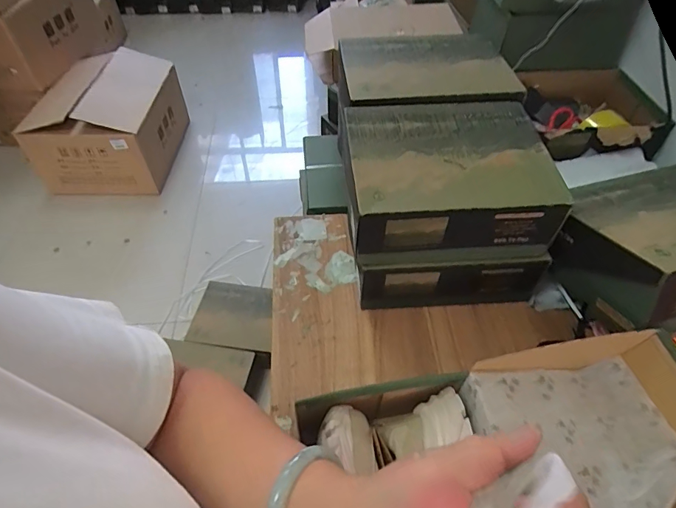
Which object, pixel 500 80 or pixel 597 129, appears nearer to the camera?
pixel 500 80

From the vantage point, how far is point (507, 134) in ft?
2.387

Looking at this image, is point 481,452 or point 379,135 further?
point 379,135

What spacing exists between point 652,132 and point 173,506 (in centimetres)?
112.9

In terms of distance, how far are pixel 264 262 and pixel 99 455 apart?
163.4 centimetres

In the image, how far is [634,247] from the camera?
0.623m

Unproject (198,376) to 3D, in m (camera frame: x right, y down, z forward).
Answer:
(-0.113, 0.100, 0.347)

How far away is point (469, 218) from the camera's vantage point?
64.5 cm

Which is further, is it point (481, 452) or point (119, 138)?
point (119, 138)

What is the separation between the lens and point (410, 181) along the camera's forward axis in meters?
0.660

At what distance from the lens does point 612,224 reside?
2.177ft

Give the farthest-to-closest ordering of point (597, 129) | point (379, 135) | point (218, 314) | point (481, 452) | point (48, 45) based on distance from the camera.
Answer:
point (48, 45) → point (218, 314) → point (597, 129) → point (379, 135) → point (481, 452)

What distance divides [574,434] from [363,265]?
381 mm

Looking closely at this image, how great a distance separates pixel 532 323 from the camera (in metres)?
0.785

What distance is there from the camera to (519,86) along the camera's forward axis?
2.601 feet

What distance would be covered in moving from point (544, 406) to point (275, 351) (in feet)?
1.417

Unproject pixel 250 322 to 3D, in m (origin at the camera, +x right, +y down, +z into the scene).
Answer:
(-0.306, 0.239, 1.498)

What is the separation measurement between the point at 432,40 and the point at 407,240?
52.0cm

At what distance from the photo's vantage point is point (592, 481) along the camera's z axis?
1.785ft

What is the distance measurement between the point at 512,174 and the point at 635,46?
0.762 m

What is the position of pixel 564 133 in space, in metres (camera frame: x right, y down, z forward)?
(0.506, -0.269, 0.955)

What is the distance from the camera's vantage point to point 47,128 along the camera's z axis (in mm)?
1912

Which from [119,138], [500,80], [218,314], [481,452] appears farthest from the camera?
[119,138]
